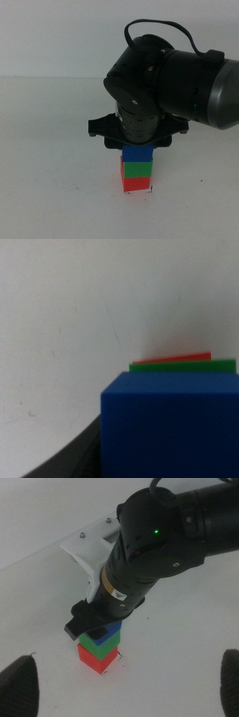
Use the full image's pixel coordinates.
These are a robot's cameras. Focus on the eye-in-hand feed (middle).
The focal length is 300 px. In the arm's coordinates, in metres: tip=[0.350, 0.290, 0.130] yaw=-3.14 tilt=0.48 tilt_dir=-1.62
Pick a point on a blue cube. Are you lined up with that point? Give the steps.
Blue cube: at (188, 425)
Going straight down, the gripper lands at: (178, 440)
Error right in the image ≈ 0.003 m
Error up in the image ≈ 0.008 m
Image right, in the arm's axes = (cos(yaw), sin(yaw)) = (cos(-3.14), sin(-3.14)) = (-1.000, -0.002)
Image up, in the arm's axes = (-sin(yaw), cos(yaw)) = (0.002, -1.000)
Move = error right × image right + error up × image up = 0.003 × (-1.000, -0.002) + 0.008 × (0.002, -1.000) = (-0.003, -0.008) m
New position = tip + move = (0.350, 0.290) + (-0.003, -0.008) = (0.347, 0.282) m
Distance to move = √((-0.003)² + (-0.008)²) = 0.009 m
Lined up (within 0.02 m)? 0.009 < 0.02, so yes
